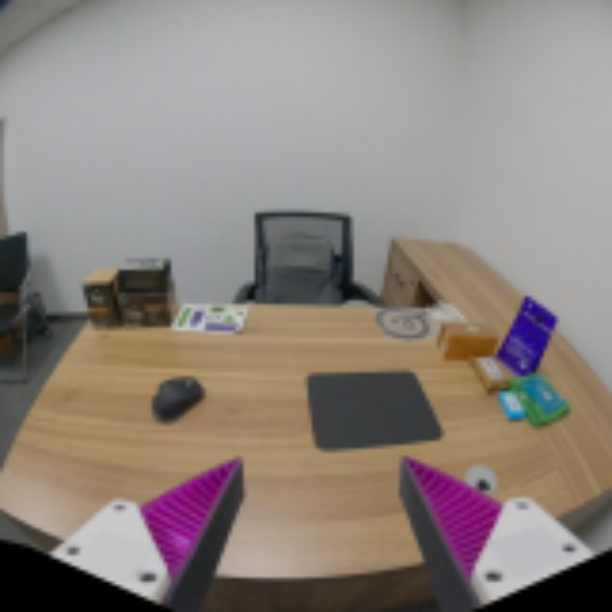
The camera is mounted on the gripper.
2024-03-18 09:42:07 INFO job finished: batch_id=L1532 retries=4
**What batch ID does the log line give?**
The batch ID is L1532.

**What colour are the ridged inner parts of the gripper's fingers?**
They are magenta.

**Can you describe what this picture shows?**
A gripper faces a wooden desk in an office, with a mouse, a dark mat, some boxes and small packets on it, and an office chair behind it.

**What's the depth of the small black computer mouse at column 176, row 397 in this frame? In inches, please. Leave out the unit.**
22.7

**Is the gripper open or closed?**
The gripper is open.

